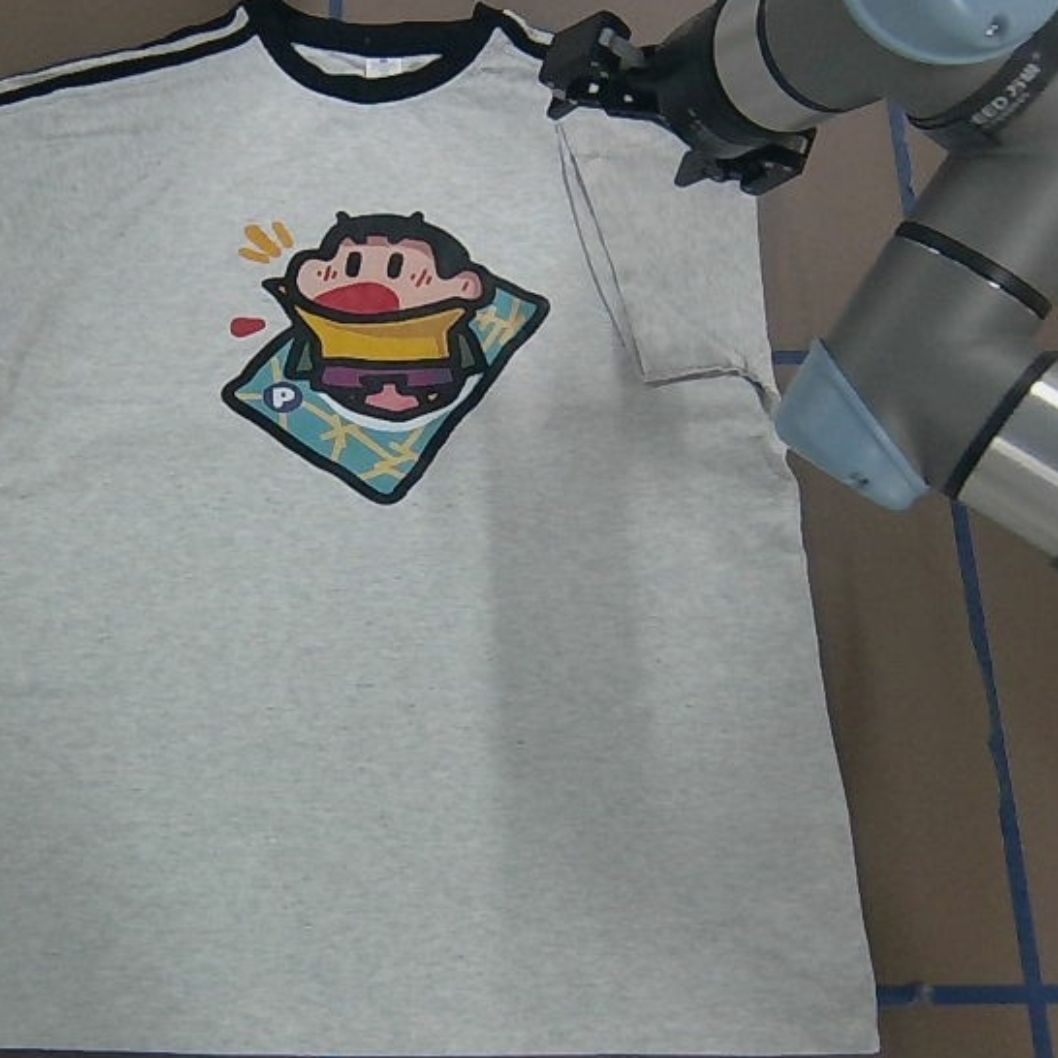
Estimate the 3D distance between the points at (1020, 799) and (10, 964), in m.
0.592
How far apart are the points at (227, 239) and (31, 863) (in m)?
0.428
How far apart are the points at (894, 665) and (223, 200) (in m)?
0.534
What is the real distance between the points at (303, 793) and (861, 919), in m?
0.327
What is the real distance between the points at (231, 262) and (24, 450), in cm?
19.1
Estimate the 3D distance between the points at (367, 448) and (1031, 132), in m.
0.431
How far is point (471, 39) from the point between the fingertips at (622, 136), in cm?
20.9
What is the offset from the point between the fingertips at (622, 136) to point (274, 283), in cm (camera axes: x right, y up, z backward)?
-21.8, -7.5, -8.7
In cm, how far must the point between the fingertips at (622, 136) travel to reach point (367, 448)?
24.8
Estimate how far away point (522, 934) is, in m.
0.768
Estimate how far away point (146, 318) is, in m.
0.904
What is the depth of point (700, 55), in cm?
66.2
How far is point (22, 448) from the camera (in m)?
0.868
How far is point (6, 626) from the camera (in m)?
0.830
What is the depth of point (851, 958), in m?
0.762
